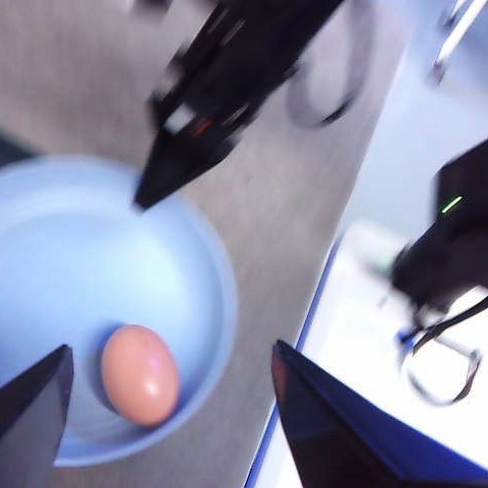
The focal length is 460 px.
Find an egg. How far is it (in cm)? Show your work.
Location: (138, 363)
Opposite edges: (140, 325), (140, 424)
Span in pixels = 424 − 325 = 99 px
Physical span ≈ 6.0 cm
Distance = focal length × physical span ÷ span in pixels = 460 × 6.0 ÷ 99 = 27.9 cm
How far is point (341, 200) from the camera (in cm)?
49.4
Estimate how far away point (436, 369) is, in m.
0.400
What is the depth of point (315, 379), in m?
0.102
